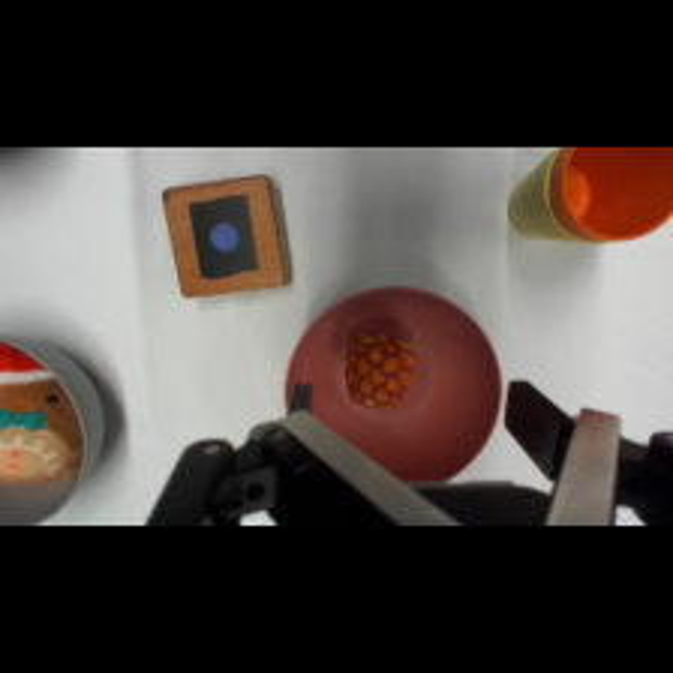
the pink bowl depth (from camera): 33.1 cm
grey metal bowl (x, y): (91, 407)
